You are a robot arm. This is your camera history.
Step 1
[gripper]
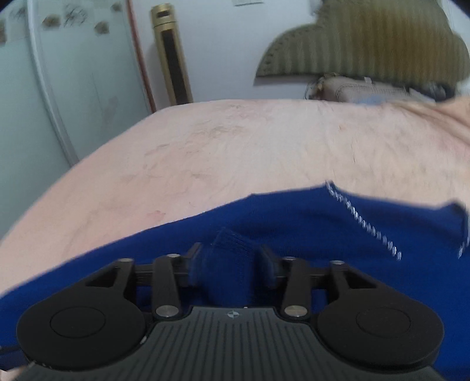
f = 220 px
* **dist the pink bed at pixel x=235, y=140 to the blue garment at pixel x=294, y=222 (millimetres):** 229
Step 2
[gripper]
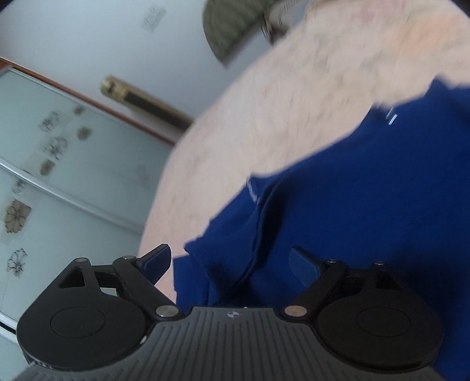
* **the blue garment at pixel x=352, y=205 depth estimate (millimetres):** 154
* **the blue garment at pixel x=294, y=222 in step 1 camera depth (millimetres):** 201
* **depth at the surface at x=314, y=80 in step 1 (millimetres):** 1155
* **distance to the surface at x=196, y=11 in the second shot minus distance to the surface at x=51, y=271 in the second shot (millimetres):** 215
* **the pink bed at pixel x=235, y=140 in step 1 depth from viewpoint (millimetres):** 385
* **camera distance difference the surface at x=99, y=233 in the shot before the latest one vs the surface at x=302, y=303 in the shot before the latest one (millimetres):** 177
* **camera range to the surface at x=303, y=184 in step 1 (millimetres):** 260
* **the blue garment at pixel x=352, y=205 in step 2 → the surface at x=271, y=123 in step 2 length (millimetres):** 199
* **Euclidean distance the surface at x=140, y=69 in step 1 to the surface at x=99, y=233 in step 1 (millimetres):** 1456
